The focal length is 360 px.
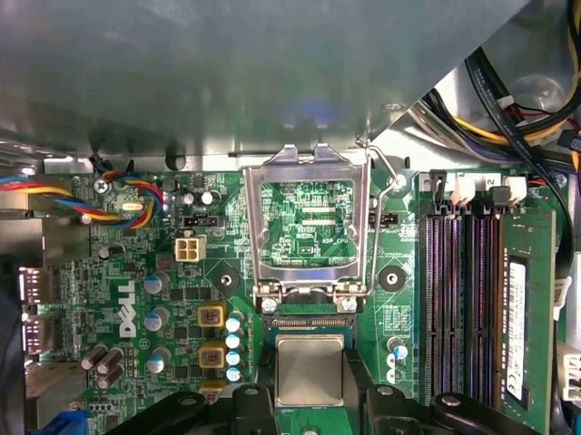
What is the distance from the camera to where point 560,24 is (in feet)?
0.554

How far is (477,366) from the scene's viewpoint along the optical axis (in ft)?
0.520

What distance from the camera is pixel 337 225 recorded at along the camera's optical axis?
6.44 inches

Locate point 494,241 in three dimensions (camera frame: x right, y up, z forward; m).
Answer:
(0.088, -0.009, 0.154)

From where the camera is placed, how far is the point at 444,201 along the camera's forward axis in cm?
15.4

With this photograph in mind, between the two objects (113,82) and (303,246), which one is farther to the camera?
(303,246)

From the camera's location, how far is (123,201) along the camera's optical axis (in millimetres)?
164

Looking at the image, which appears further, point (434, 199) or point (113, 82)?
point (434, 199)

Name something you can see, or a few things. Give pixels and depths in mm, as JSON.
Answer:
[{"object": "cpu", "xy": [311, 366], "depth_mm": 158}, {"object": "dark socket", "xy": [310, 323], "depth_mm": 161}]

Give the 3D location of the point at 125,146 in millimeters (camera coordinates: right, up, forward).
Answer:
(-67, 31, 144)

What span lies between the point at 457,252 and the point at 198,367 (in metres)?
0.129

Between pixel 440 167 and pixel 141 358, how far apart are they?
0.553 ft

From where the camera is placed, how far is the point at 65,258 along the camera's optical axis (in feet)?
0.489

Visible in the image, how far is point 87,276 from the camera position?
6.52 inches

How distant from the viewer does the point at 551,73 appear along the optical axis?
0.170m

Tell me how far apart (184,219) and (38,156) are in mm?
73

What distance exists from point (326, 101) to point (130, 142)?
0.284ft
